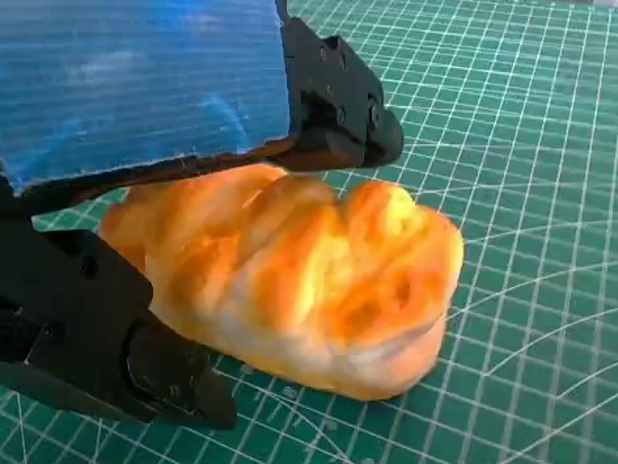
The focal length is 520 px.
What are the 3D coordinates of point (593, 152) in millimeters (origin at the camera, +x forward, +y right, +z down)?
(206, 113, -31)

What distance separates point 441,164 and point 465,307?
0.224ft

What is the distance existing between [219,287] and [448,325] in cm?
7.5

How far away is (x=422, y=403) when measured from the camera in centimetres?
14.7

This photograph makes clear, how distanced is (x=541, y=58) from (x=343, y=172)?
0.12 meters

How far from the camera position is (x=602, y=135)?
8.34 inches

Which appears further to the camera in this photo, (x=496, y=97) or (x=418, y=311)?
(x=496, y=97)

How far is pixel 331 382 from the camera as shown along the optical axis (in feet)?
0.44

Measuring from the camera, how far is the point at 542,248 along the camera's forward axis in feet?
0.58

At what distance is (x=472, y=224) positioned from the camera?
0.19 metres

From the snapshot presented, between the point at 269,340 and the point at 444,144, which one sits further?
the point at 444,144

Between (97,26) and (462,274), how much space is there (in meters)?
0.15

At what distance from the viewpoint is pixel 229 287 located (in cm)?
13.4

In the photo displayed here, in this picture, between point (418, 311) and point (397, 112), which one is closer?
point (418, 311)

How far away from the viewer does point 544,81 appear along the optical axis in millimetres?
240

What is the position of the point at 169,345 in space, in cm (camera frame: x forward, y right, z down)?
(9.6, -2.6, 2.1)

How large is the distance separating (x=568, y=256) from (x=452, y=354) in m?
0.06

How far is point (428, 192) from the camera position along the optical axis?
202 mm

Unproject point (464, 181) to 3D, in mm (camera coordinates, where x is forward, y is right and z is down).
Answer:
(203, 61, -20)

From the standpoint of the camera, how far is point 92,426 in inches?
6.00

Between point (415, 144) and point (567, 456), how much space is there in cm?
13.1
